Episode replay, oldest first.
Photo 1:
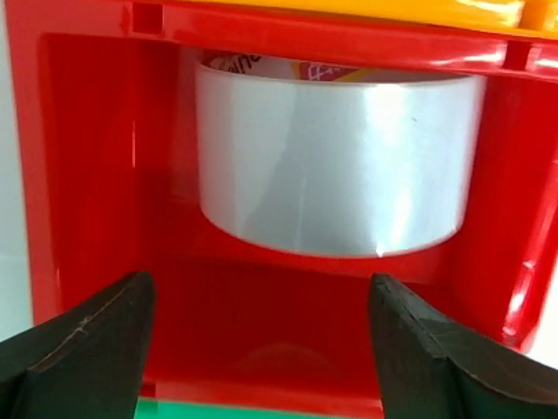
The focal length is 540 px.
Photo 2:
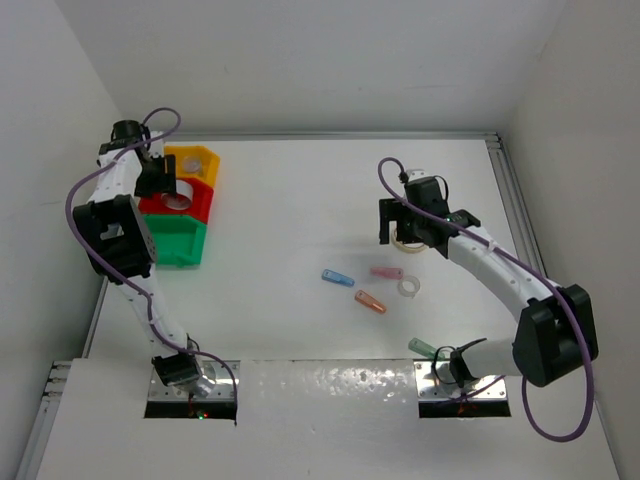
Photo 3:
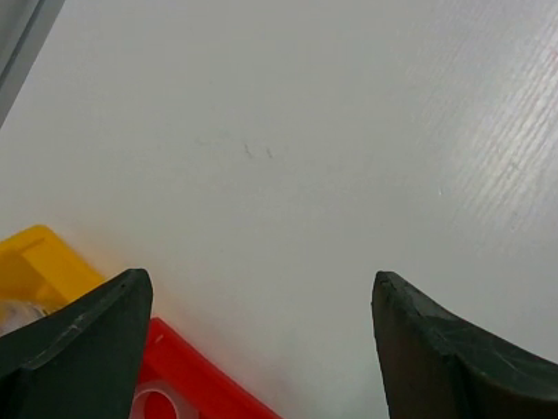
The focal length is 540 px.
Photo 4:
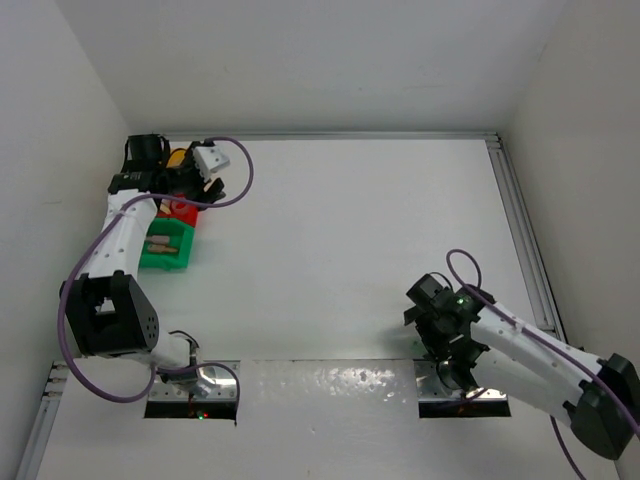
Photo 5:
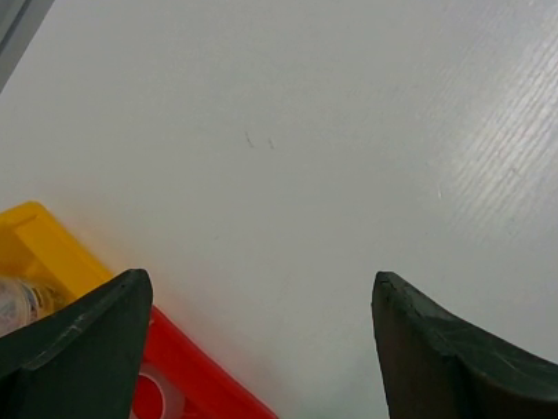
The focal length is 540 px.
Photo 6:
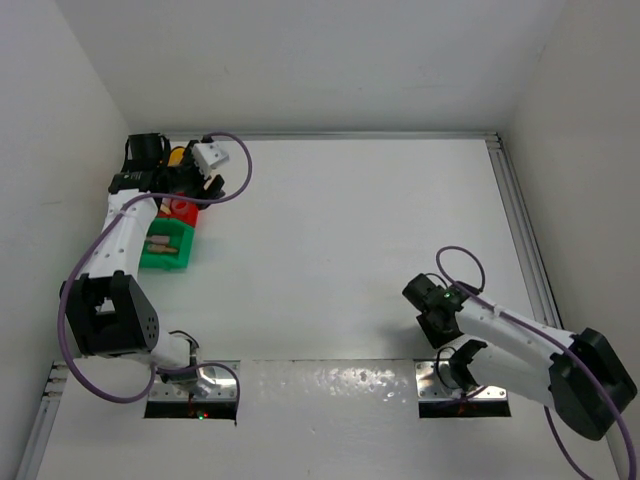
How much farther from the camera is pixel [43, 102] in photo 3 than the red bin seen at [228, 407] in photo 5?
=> 125 millimeters
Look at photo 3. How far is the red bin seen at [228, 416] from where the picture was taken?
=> 322 millimeters
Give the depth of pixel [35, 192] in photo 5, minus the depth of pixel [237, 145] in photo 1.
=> 277 millimeters
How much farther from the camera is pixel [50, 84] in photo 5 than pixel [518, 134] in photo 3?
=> 109 millimeters
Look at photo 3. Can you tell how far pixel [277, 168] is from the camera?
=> 375 millimeters
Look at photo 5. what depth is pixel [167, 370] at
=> 334 millimeters
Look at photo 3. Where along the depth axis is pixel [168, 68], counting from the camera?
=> 411 millimeters
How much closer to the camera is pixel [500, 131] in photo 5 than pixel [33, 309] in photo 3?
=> 51 millimeters
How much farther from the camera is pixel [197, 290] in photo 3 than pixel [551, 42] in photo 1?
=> 256 millimeters
